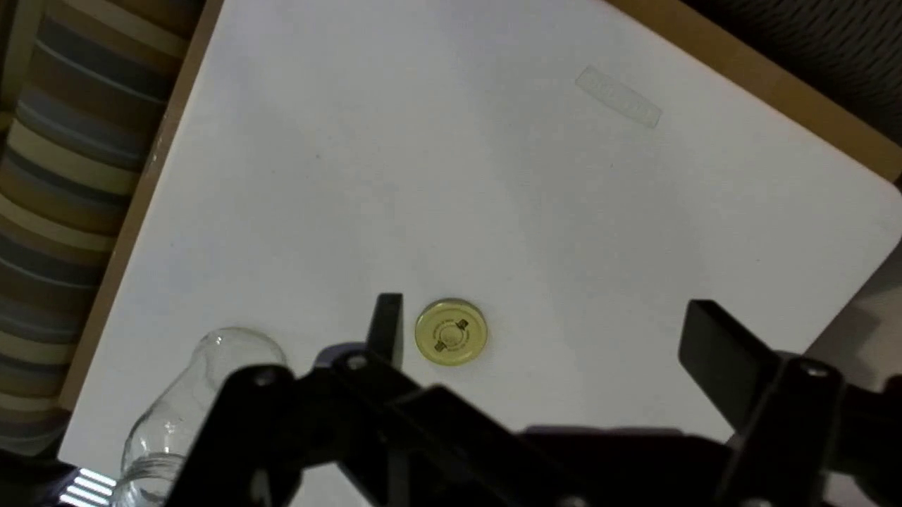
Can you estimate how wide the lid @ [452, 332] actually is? I'd put it at 6.6 cm.
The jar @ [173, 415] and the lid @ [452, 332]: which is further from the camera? The lid is the farther one.
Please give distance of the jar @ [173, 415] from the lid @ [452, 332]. The distance is about 22.4 cm.
